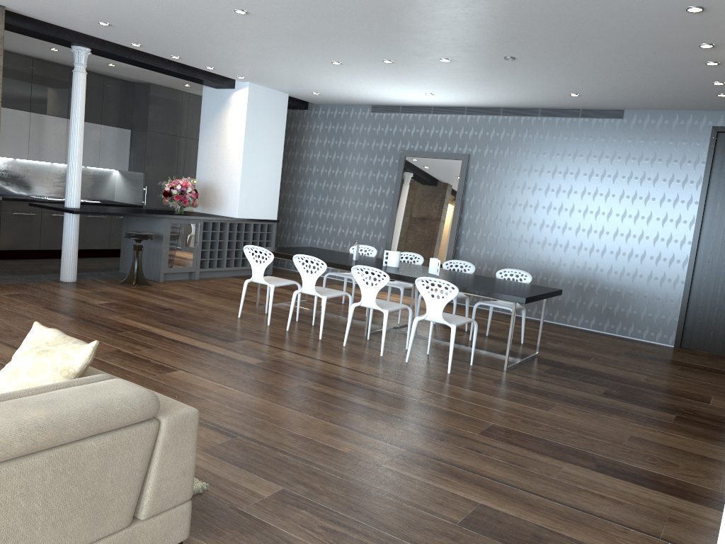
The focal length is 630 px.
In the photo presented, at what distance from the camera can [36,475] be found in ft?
6.24

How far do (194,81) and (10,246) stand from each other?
3.60 metres

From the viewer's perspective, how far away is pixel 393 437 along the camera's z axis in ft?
12.9

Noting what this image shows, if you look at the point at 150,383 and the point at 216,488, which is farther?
the point at 150,383

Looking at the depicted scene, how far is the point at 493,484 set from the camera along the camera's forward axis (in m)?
3.42

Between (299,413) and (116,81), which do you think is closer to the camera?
(299,413)

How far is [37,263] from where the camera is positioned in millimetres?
9155

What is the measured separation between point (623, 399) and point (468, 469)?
243 cm

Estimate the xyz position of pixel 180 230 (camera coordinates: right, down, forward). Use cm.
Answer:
(-257, -58, 887)

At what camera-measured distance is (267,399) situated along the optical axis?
4381 millimetres

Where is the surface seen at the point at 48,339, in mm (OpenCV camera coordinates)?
(-1348, 290, 2695)

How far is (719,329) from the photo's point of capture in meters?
7.89

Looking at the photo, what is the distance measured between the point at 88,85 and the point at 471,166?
6.28 meters

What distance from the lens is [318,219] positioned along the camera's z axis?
11121mm

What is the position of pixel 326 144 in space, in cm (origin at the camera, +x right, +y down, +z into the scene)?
(-64, -222, 1097)

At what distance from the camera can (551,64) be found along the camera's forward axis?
20.7 ft

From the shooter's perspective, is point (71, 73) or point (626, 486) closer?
point (626, 486)

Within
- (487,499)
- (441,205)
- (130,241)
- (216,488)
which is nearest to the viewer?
(216,488)

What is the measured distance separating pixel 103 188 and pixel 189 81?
259 cm

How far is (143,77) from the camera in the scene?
33.5 feet

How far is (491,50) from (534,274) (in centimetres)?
391

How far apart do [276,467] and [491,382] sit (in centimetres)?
266

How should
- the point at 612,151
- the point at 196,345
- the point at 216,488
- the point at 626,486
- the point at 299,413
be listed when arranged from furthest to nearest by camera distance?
the point at 612,151 > the point at 196,345 > the point at 299,413 > the point at 626,486 > the point at 216,488
